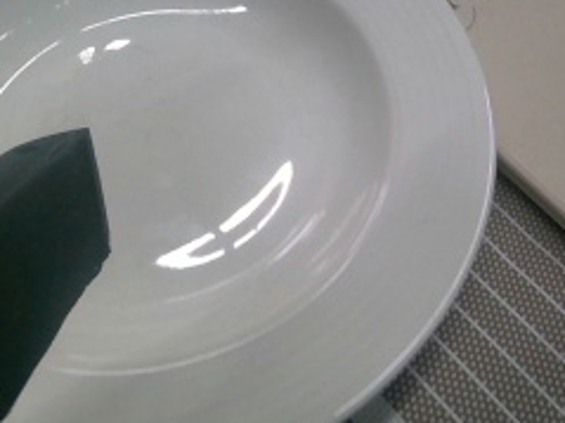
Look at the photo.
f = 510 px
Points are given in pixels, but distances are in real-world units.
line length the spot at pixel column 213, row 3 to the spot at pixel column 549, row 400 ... 181 millimeters
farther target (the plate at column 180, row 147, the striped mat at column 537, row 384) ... the plate
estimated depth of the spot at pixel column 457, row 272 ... 131 millimeters
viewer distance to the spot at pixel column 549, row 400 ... 149 millimeters
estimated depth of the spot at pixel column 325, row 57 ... 184 millimeters
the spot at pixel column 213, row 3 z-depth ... 198 millimeters
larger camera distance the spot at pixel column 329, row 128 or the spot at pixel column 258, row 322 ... the spot at pixel column 329, row 128
